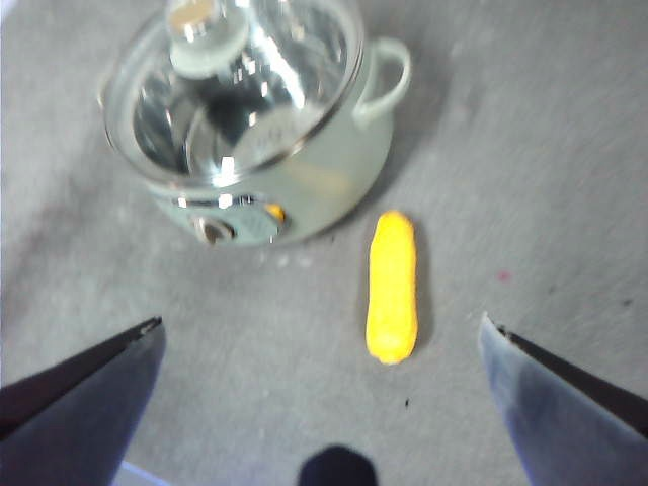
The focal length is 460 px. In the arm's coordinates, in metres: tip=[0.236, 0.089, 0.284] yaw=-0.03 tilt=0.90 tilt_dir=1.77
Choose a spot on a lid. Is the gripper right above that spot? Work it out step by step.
Lid: pixel (224, 85)
Going straight down, the gripper lands at: (425, 441)
Gap right in the picture ≈ -0.172 m
Gap up in the picture ≈ 0.340 m
Picture right, in the arm's axes = (cos(yaw), sin(yaw)) = (cos(-0.03), sin(-0.03)) = (1.000, -0.030)
Picture up, in the arm's axes = (-sin(yaw), cos(yaw)) = (0.030, 1.000)
Move = gap right * picture right + gap up * picture up = -0.172 * (1.000, -0.030) + 0.340 * (0.030, 1.000) = (-0.162, 0.345) m
New position = tip + move = (0.236, 0.089) + (-0.162, 0.345) = (0.074, 0.434) m
Length of the move = sqrt((-0.162)^2 + 0.345^2) = 0.381 m
Lined up (within 0.02 m)? 0.381 >= 0.02, so no
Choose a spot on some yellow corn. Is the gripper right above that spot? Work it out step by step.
Yellow corn: pixel (392, 324)
Going straight down, the gripper lands at: (425, 441)
Gap right in the picture ≈ -0.014 m
Gap up in the picture ≈ 0.081 m
Picture right, in the arm's axes = (cos(yaw), sin(yaw)) = (cos(-0.03), sin(-0.03)) = (1.000, -0.030)
Picture up, in the arm's axes = (-sin(yaw), cos(yaw)) = (0.030, 1.000)
Move = gap right * picture right + gap up * picture up = -0.014 * (1.000, -0.030) + 0.081 * (0.030, 1.000) = (-0.012, 0.081) m
New position = tip + move = (0.236, 0.089) + (-0.012, 0.081) = (0.224, 0.170) m
Length of the move = sqrt((-0.012)^2 + 0.081^2) = 0.082 m
Lined up (within 0.02 m)? 0.082 >= 0.02, so no
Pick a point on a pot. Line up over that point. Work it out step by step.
Pot: pixel (248, 108)
Going straight down, the gripper lands at: (425, 441)
Gap right in the picture ≈ -0.158 m
Gap up in the picture ≈ 0.332 m
Picture right, in the arm's axes = (cos(yaw), sin(yaw)) = (cos(-0.03), sin(-0.03)) = (1.000, -0.030)
Picture up, in the arm's axes = (-sin(yaw), cos(yaw)) = (0.030, 1.000)
Move = gap right * picture right + gap up * picture up = -0.158 * (1.000, -0.030) + 0.332 * (0.030, 1.000) = (-0.148, 0.337) m
New position = tip + move = (0.236, 0.089) + (-0.148, 0.337) = (0.088, 0.426) m
Length of the move = sqrt((-0.148)^2 + 0.337^2) = 0.368 m
Already lined up (within 0.02 m)? 0.368 >= 0.02, so no
